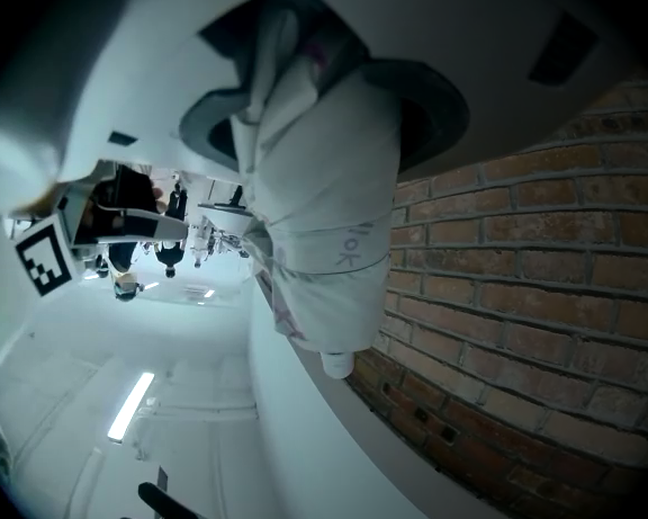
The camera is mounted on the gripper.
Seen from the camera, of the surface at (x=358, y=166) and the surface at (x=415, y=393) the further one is the surface at (x=415, y=393).
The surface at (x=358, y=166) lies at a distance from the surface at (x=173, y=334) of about one hundred sixty-two inches.
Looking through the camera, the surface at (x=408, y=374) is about thirteen inches away.
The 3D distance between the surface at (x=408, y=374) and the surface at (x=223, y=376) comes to one hundred twenty-seven inches.
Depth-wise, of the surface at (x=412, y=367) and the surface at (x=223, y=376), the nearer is the surface at (x=412, y=367).
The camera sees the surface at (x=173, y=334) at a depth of ninety-nine inches.
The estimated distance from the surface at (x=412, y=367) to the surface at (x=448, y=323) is five inches.
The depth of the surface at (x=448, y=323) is eleven inches.
